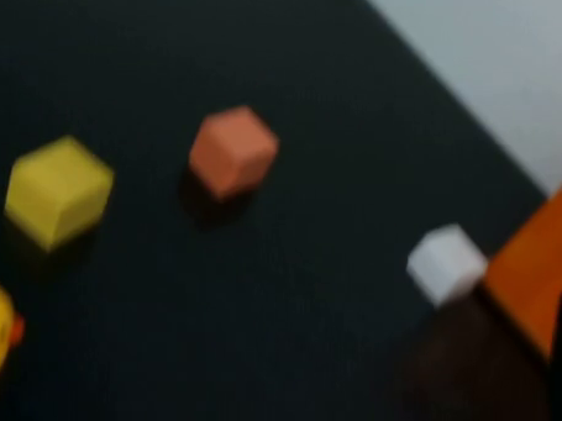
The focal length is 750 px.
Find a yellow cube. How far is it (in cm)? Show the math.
Location: (61, 185)
Endpoints: (23, 229), (90, 153)
Size in pixels = √((90 - 23)² + (229 - 153)²) = 101 px
Physical size ≈ 5.0 cm
Distance from the camera = focal length × physical size / size in pixels = 750 × 5.0 / 101 = 37.1 cm
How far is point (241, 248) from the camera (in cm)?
42.9
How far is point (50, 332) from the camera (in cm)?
34.9
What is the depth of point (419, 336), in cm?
43.9
